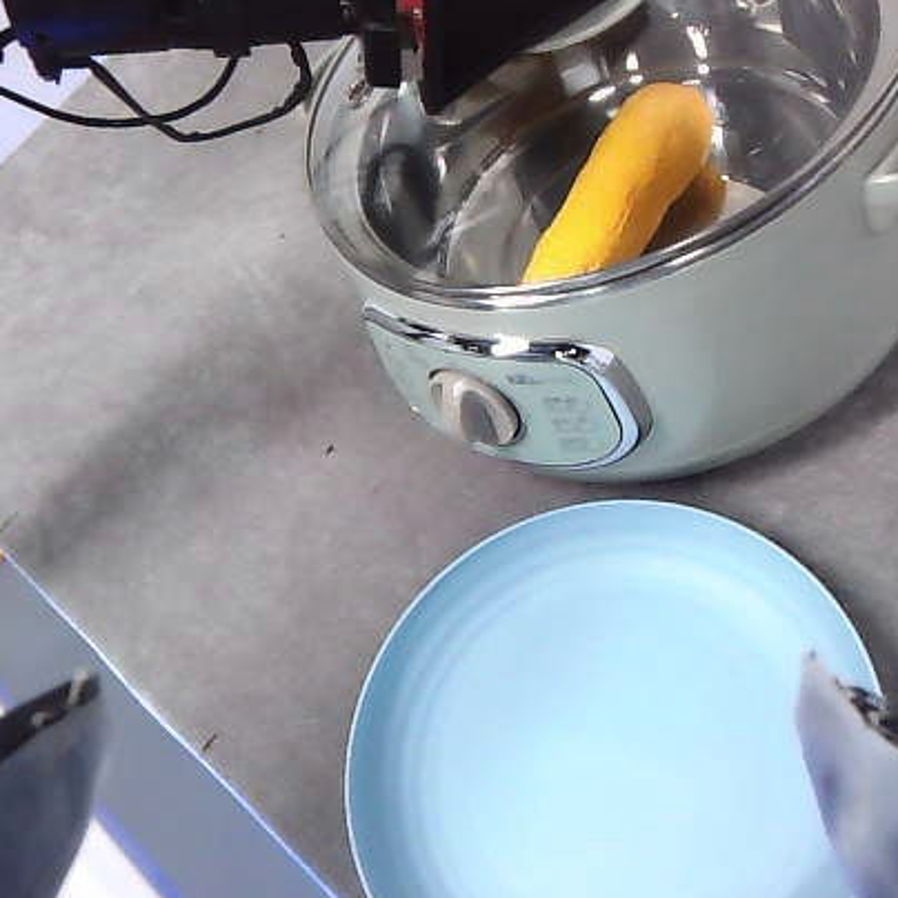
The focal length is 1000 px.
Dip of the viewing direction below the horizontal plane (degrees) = 49
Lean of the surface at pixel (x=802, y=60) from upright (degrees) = 7
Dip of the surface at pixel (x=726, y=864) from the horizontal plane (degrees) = 1
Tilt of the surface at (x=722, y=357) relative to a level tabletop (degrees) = 85
